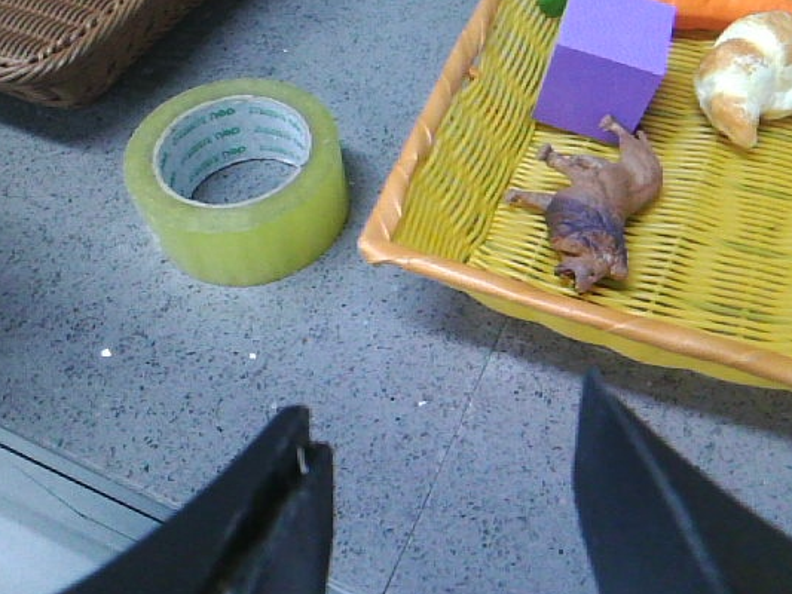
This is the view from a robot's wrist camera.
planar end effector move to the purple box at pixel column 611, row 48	Right: 90 mm and up: 36 mm
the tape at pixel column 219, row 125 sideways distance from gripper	Left: 127 mm
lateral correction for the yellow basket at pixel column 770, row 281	Right
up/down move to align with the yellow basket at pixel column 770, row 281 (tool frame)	Down: 75 mm
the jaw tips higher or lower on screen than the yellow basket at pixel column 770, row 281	Lower
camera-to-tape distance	416 mm
